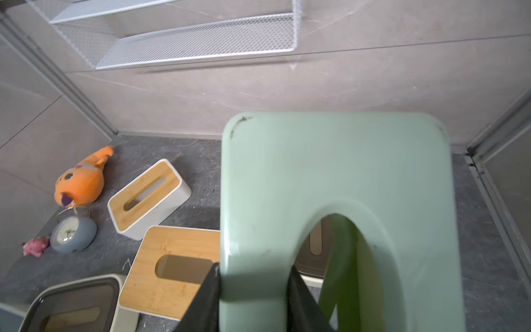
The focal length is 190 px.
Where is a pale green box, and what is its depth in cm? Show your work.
Pixel: (330, 172)
Endpoints: (220, 221), (456, 221)
Apparent span = 456 − 220 = 236 px
True span ≈ 10.7 cm
Depth = focal length × true span / apparent span = 190 × 10.7 / 236 = 8.6 cm
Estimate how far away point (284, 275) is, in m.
0.08
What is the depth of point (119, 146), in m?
0.69
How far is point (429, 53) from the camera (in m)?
0.34
